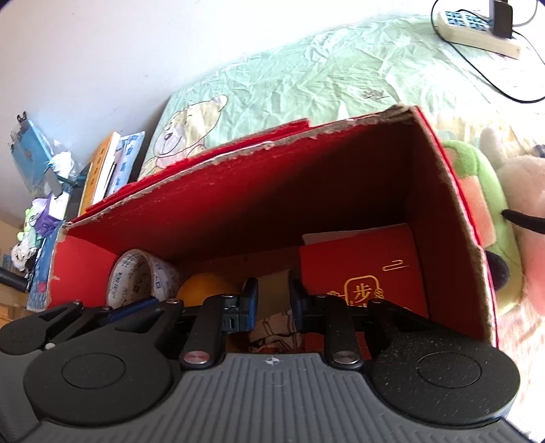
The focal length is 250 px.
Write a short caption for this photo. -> Looking into an open red box
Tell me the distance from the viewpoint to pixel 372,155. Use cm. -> approx. 11.7 cm
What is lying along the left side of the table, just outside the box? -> Books
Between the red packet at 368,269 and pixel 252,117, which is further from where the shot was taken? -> pixel 252,117
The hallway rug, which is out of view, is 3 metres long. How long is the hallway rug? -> 3 metres
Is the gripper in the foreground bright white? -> No, it's black
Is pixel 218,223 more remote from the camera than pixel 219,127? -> no
